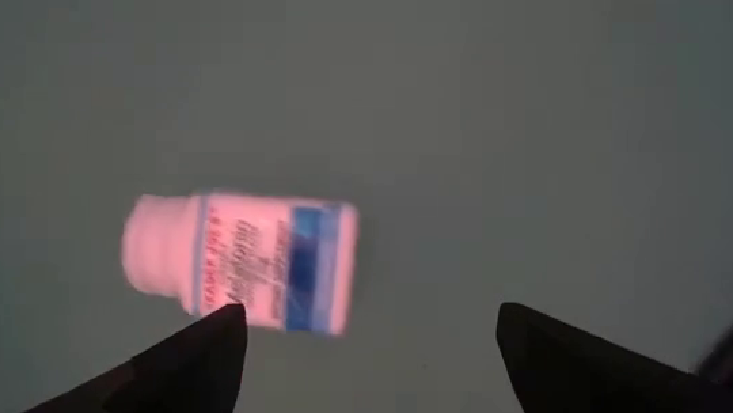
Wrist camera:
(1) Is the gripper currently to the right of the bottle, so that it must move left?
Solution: Yes.
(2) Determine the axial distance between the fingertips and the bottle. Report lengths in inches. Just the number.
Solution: 1.8
